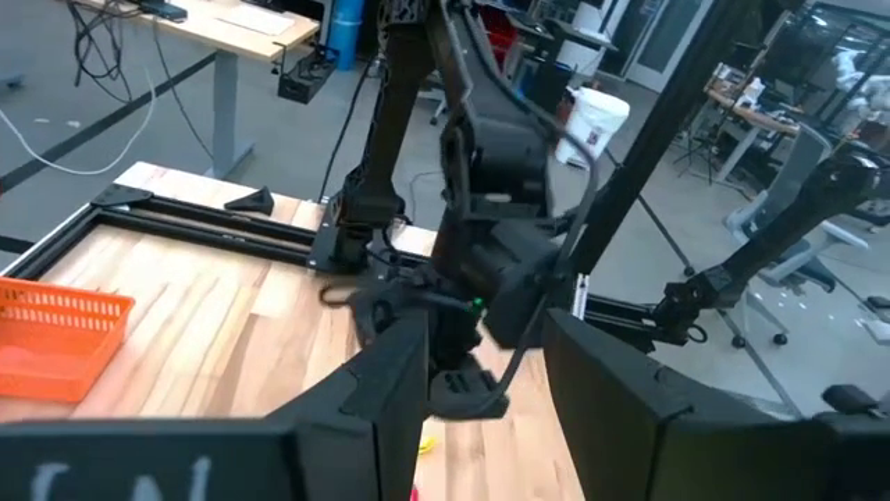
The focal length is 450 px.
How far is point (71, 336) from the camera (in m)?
0.503
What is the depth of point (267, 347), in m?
0.580
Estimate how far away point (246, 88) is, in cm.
333.0
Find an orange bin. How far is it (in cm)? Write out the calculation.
Position in the image: (63, 322)
Edge pixels: (53, 399), (67, 288)
Apparent size = √((67 − 53)² + (399 − 288)²) = 112 px
True size ≈ 12.1 cm
Distance = focal length × true size / apparent size = 450 × 12.1 / 112 = 48.6 cm
